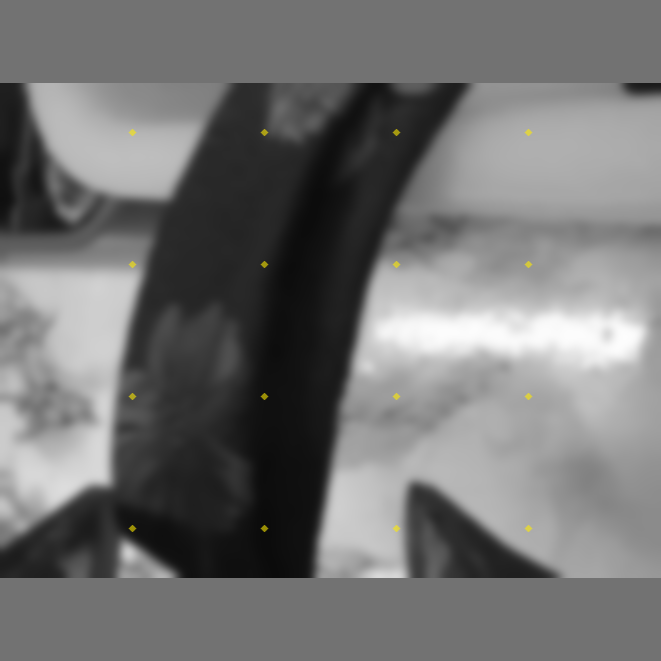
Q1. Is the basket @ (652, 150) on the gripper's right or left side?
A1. right

